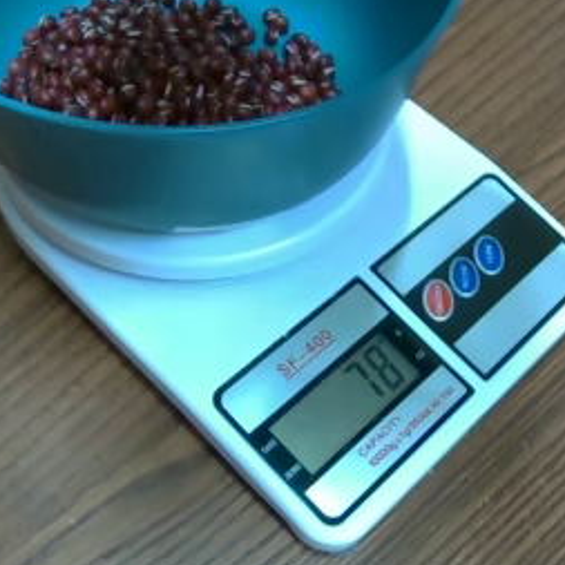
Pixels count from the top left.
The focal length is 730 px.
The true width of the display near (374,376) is 2 centimetres.
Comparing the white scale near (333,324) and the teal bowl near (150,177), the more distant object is the white scale.
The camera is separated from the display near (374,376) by 24 centimetres.
